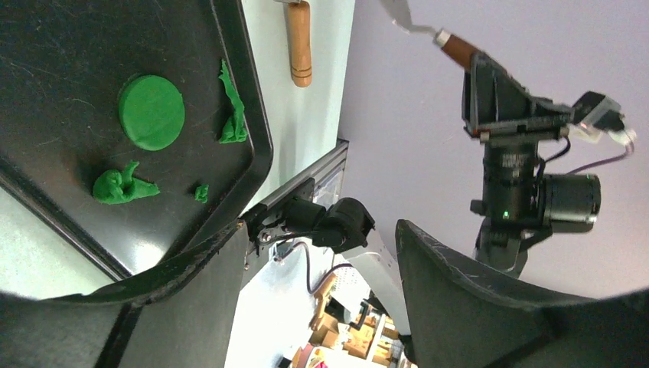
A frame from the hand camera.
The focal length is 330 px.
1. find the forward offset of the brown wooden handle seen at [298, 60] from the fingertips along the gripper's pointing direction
~345 millimeters
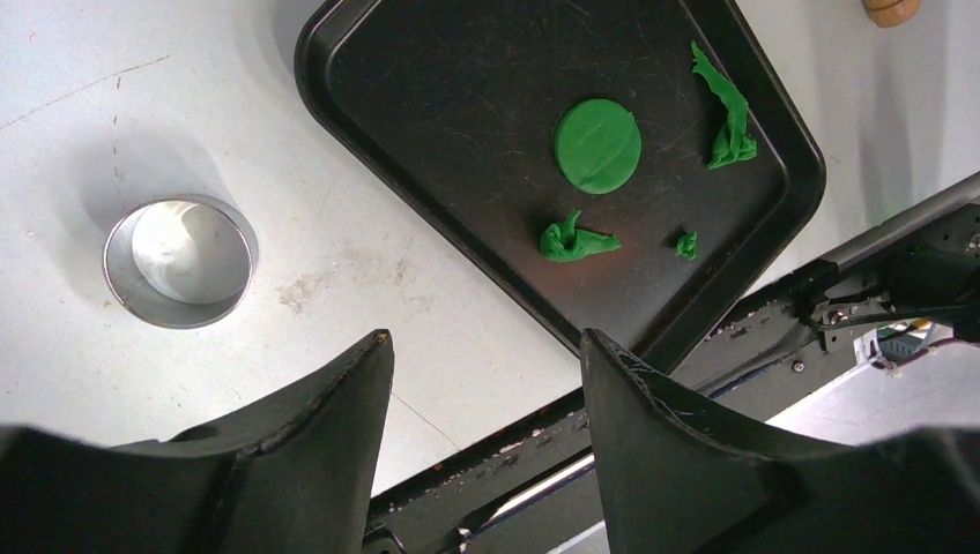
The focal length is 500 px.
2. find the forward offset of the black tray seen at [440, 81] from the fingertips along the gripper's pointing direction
~204 millimeters
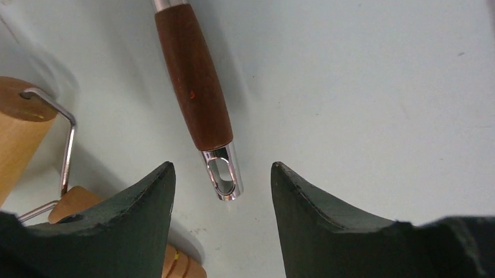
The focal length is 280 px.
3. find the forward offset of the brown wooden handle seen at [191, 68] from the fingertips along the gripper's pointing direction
~37 millimeters
